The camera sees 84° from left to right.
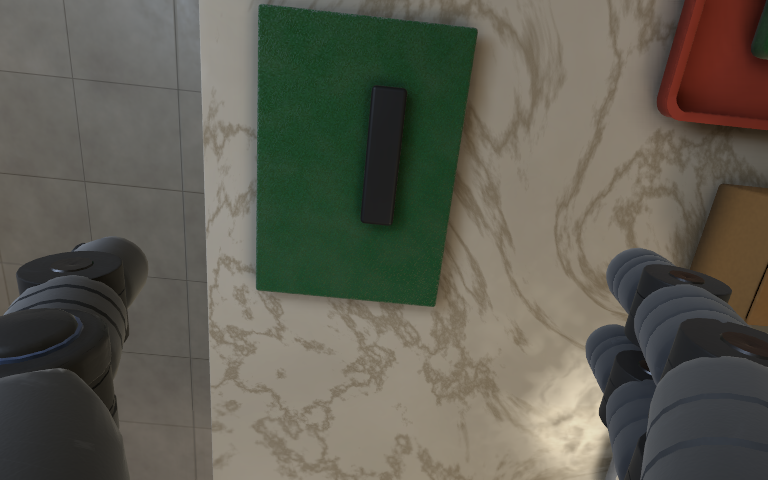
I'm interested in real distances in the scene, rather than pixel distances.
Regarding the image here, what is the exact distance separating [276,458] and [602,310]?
53.7 cm

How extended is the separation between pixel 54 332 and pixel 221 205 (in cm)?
48.8

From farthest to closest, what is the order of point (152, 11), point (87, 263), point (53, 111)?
point (53, 111) → point (152, 11) → point (87, 263)

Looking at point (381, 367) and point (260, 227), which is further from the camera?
point (381, 367)

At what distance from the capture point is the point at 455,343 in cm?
60.5

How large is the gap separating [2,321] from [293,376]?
0.575 metres

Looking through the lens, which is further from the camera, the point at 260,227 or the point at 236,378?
the point at 236,378

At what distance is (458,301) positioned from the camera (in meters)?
0.585

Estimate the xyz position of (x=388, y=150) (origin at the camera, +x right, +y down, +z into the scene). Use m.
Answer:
(0.005, -0.103, 0.491)

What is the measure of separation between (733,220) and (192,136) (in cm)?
140.5

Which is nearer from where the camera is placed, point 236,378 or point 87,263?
point 87,263

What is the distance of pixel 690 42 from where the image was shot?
455 millimetres

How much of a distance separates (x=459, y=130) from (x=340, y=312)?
0.287 metres

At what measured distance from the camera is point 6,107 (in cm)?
137.1

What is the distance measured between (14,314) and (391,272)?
1.560 ft

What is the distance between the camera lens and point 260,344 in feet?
1.991

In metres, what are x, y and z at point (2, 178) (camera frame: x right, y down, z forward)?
(-1.288, -0.208, 1.442)

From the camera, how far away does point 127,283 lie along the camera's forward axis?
132mm

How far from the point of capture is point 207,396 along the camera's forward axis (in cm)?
171.4

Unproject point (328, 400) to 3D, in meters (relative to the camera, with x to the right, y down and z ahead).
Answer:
(-0.083, 0.239, 0.636)

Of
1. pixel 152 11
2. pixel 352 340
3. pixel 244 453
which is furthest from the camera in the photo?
pixel 152 11

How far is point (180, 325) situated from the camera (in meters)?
1.614

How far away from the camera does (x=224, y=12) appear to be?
475 mm
